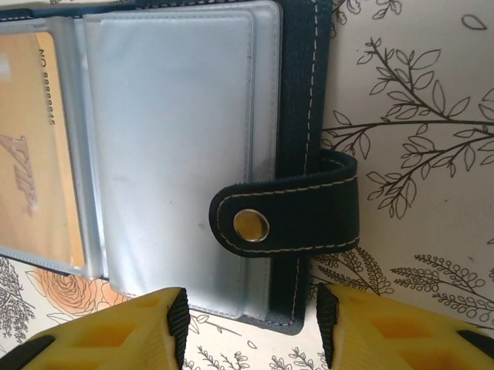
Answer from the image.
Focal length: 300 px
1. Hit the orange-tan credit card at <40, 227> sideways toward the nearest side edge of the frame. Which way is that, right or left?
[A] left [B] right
[A]
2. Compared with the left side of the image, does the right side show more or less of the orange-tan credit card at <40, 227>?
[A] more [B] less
[B]
